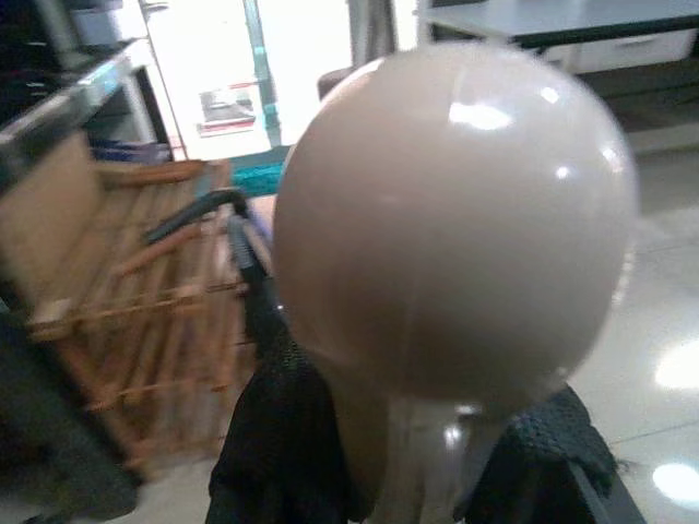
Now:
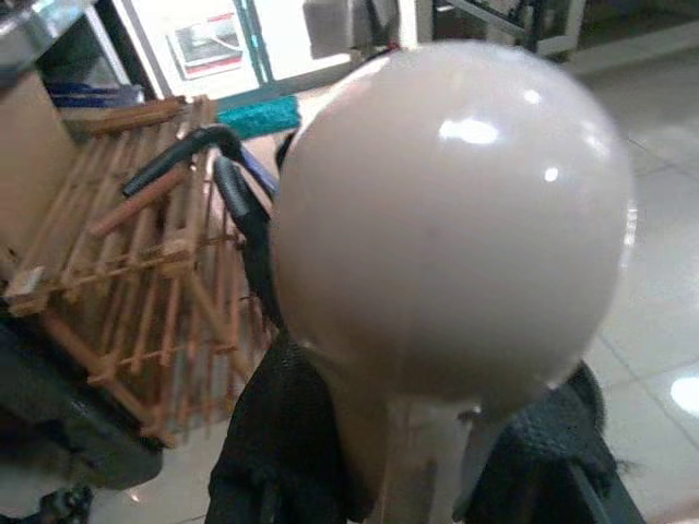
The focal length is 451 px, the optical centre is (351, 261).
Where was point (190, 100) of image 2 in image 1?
[208, 164]
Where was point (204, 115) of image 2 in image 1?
[221, 178]
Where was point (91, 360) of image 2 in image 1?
[93, 388]
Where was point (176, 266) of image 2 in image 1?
[184, 309]
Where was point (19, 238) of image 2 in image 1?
[49, 271]
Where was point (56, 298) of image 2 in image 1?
[76, 328]
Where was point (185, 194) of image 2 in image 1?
[198, 247]
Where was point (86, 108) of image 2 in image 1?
[116, 162]
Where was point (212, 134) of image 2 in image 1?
[226, 196]
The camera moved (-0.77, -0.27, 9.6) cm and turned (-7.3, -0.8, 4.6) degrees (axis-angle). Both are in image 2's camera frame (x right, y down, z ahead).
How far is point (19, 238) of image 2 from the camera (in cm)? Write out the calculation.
Match in image 1: (49, 271)
Lens distortion: small
Corrected for the turn = (49, 271) rotated by (7.3, 0.8, -4.6) degrees = (57, 237)
Parallax in x = 57 - 19 = 38 px
Pixels from centre = 57 - 351 = -294 px
Depth = (focal length · move right - pixels from centre · move ahead) / parallax = (451 · (-0.77) - (-294) · 9.6) / 38 = (-347.27 - (-2822.4)) / 38 = 2475.13 / 38 = 65.1 cm
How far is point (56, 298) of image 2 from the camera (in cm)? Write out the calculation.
Match in image 1: (76, 328)
Lens distortion: small
Corrected for the turn = (76, 328) rotated by (7.3, 0.8, -4.6) degrees = (92, 291)
Parallax in x = 92 - 56 = 36 px
Pixels from centre = 92 - 351 = -259 px
Depth = (focal length · move right - pixels from centre · move ahead) / parallax = (451 · (-0.77) - (-259) · 9.6) / 36 = (-347.27 - (-2486.4)) / 36 = 2139.13 / 36 = 59.4 cm
